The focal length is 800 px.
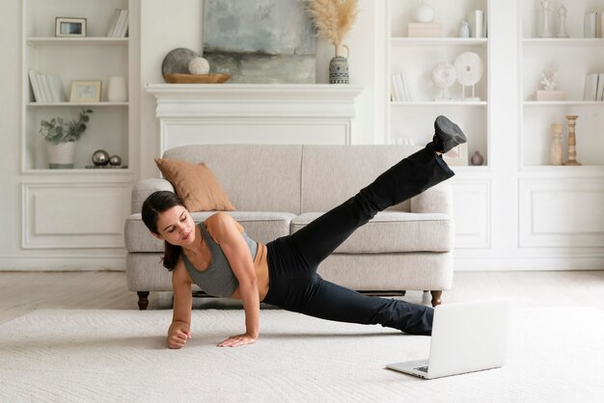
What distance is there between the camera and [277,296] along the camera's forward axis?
2.91m

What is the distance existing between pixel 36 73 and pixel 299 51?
6.45ft

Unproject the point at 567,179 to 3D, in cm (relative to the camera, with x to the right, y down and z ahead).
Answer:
(187, -15, 566)

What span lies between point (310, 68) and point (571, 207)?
6.82ft

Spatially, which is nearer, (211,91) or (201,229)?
(201,229)

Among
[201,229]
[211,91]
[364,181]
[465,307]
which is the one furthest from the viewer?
[211,91]

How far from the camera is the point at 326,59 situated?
5617 mm

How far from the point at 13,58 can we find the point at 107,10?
769 mm

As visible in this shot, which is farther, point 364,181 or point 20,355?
point 364,181

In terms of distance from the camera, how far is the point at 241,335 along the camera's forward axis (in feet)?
9.50

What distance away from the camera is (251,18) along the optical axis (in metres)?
5.60

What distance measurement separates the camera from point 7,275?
5477 millimetres

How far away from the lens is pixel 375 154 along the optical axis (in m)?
4.63

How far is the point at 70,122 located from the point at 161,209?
3.61 meters

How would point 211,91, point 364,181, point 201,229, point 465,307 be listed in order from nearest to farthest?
point 465,307, point 201,229, point 364,181, point 211,91

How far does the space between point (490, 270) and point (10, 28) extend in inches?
151

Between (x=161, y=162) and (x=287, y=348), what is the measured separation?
182 cm

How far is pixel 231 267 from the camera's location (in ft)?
9.20

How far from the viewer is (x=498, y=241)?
18.6ft

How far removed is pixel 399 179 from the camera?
106 inches

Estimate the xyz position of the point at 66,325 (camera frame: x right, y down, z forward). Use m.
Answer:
(-0.98, 0.52, 3.35)

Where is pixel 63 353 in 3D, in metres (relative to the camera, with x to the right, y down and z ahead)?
(-0.83, 0.53, 2.78)
